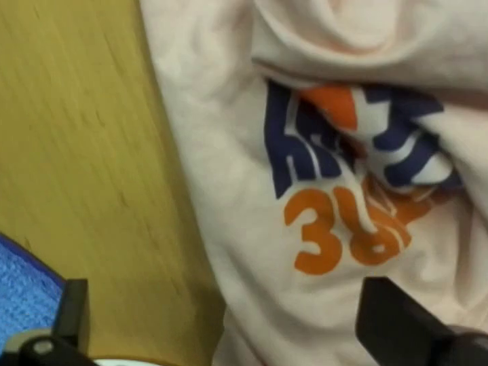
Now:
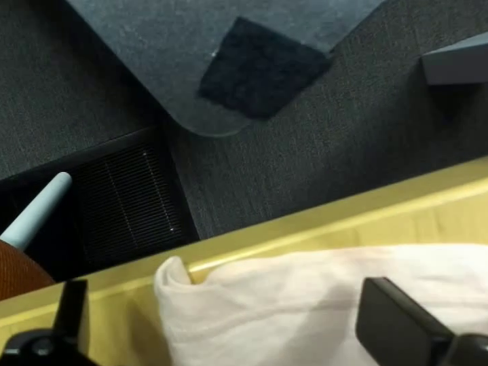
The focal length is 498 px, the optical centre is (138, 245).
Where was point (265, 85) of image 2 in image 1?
out of view
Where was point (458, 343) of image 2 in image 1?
on the gripper
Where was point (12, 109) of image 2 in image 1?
out of view
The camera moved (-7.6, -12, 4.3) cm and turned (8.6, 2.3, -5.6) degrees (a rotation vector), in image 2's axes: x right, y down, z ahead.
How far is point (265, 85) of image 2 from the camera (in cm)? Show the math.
Same point in image 1: out of view, so can't triangulate
Depth by eye ≈ 15.8 cm
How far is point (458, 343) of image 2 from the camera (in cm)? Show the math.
Same point in image 1: it moves with the camera, so can't triangulate
Depth by eye ≈ 10.8 cm
